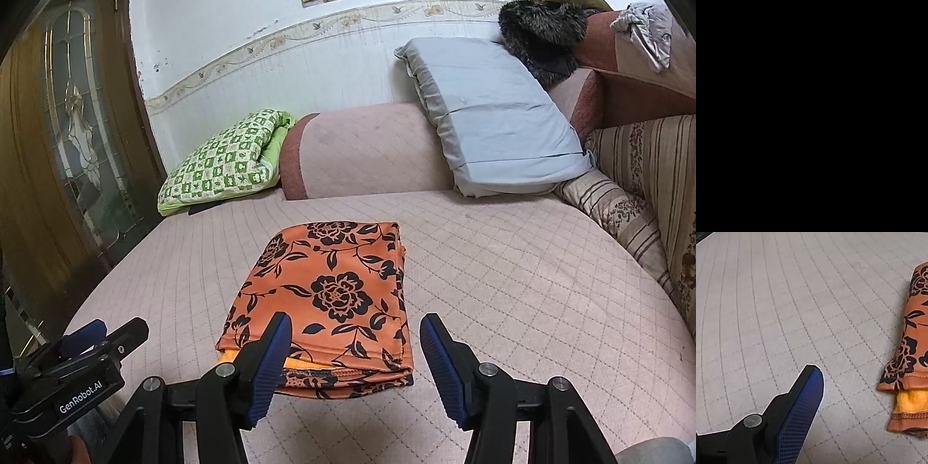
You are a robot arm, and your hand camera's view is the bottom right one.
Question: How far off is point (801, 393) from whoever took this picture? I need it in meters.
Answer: Looks like 0.101 m.

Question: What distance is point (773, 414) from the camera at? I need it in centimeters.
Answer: It's about 9.3 cm away.

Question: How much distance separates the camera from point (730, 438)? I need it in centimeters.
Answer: Somewhere near 8.3 cm.

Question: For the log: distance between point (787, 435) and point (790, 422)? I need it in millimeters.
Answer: About 5 mm apart.

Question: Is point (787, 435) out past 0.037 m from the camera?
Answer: yes

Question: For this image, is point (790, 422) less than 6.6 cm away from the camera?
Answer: no

